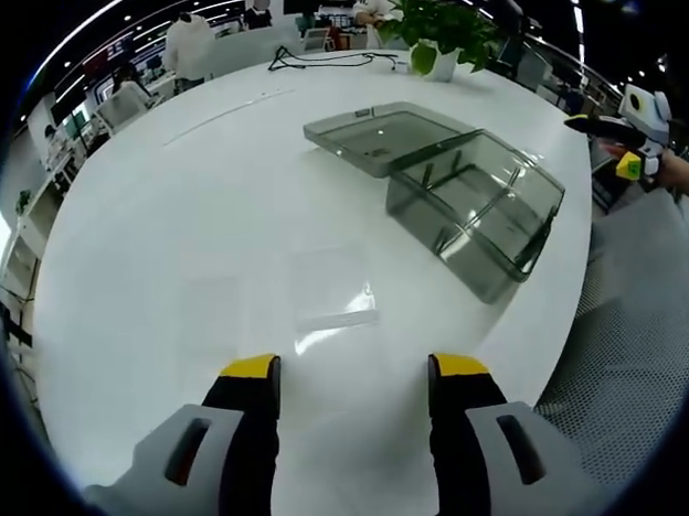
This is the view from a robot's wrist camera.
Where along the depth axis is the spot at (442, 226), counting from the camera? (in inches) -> 5.3 inches
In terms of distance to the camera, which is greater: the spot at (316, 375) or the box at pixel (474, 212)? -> The box at pixel (474, 212)
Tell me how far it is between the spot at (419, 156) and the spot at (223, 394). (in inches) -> 7.7 inches
